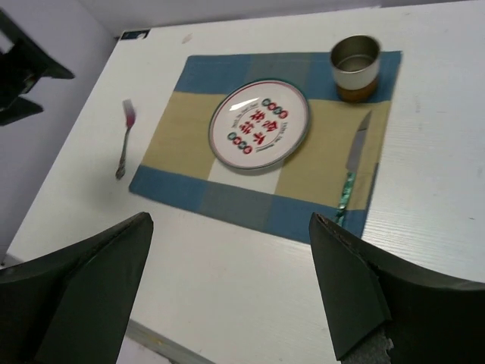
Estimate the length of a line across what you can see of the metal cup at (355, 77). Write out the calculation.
Actual span: about 10.4 cm
Edges: (355, 36), (355, 101)
Span in the image = 101 - 36 = 65 px
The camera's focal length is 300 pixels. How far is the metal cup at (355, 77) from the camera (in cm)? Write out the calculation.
Depth = focal length * actual span / span in the image = 300 * 10.4 / 65 = 48.0 cm
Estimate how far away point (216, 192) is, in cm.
55.5
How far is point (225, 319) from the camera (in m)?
0.464
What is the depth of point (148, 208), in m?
0.605
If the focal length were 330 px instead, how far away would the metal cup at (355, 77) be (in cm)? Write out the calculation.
Depth = focal length * actual span / span in the image = 330 * 10.4 / 65 = 52.8 cm
